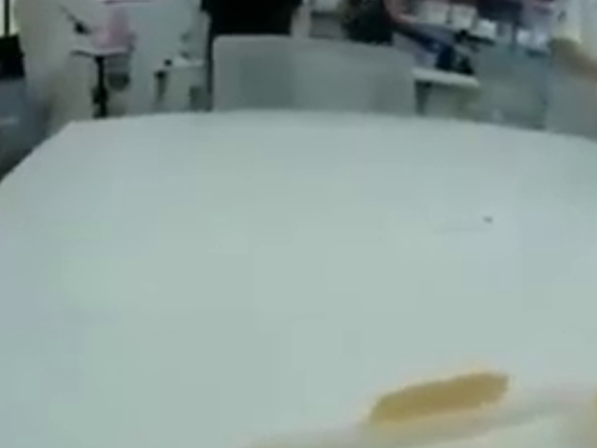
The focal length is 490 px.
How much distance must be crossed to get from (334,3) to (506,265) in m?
4.238

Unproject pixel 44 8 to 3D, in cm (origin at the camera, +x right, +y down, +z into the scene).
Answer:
(-91.5, -83.4, 148.9)

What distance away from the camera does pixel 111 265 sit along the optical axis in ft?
1.102

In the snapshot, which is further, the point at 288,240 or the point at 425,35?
the point at 425,35

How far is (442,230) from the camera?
1.367ft

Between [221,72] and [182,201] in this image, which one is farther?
[221,72]

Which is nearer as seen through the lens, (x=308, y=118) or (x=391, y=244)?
(x=391, y=244)

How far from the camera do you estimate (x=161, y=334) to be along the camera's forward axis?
0.844ft

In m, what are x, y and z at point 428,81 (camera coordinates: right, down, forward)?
(0.789, -0.915, 2.893)

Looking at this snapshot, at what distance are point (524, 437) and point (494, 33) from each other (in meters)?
4.647

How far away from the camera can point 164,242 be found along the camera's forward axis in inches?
14.60

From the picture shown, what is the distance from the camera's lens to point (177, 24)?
3.749 m

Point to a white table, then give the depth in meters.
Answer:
(260,272), 0.330 meters

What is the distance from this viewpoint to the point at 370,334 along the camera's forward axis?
26.3 cm

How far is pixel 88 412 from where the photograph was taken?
197 millimetres

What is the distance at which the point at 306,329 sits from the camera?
267 millimetres

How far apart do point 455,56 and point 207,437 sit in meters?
4.510

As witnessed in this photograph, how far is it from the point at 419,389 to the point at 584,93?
59.33 inches
